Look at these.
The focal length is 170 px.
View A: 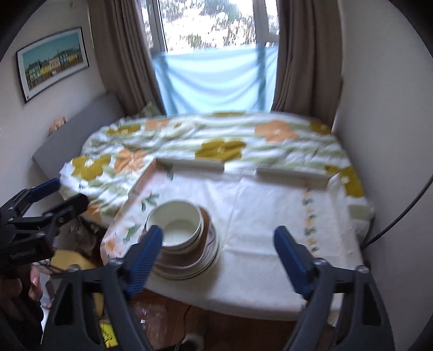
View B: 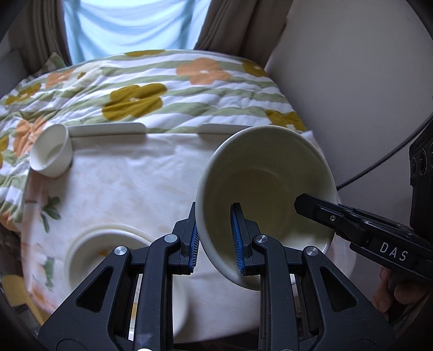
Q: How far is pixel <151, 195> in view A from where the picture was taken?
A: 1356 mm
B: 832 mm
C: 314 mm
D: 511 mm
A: D
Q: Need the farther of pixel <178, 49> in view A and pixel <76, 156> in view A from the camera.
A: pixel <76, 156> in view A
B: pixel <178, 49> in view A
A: B
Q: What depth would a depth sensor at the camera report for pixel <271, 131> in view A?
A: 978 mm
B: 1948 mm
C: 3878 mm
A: A
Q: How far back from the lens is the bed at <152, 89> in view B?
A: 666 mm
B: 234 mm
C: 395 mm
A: A
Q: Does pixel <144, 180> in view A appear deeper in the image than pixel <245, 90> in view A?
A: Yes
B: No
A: B
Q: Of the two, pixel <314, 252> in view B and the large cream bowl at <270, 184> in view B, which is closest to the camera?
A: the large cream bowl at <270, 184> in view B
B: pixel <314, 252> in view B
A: B
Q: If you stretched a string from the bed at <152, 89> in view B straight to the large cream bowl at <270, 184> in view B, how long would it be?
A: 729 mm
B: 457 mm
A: A
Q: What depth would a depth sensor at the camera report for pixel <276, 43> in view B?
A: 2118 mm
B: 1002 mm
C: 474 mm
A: B
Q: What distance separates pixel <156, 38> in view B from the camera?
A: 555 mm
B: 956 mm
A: B
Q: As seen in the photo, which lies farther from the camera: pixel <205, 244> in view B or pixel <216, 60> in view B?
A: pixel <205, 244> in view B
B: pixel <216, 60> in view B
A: B
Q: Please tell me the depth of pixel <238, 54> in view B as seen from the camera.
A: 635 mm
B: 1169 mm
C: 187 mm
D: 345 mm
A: B
